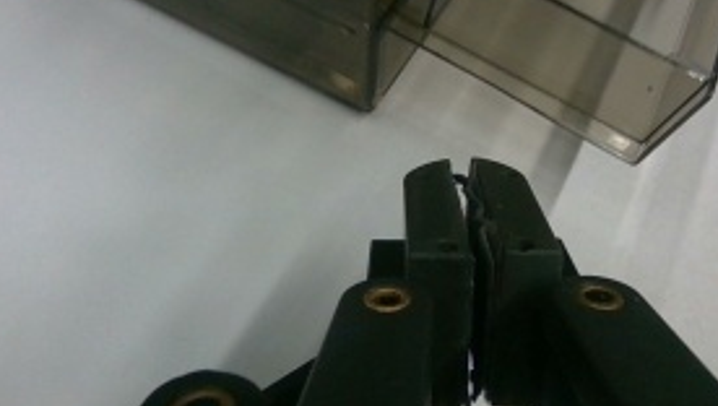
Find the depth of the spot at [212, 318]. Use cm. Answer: Roughly 15 centimeters from the viewpoint.
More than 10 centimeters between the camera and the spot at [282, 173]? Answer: Yes
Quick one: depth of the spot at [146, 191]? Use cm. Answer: 17 centimeters from the camera.
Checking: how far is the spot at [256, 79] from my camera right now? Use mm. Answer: The depth is 184 millimeters.
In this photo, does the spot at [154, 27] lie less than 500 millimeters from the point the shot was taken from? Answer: Yes
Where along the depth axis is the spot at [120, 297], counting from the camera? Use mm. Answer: It's about 151 millimeters away.
